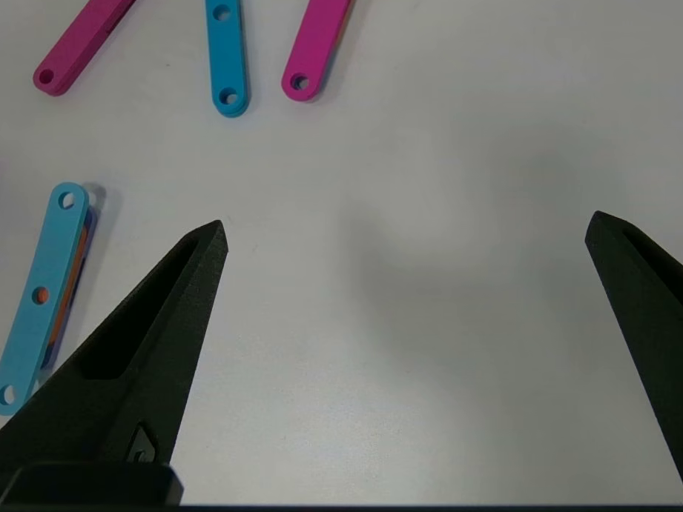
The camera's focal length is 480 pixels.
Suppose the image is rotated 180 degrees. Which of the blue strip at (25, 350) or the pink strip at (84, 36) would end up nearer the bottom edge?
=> the pink strip
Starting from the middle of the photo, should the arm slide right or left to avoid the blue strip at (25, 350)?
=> right
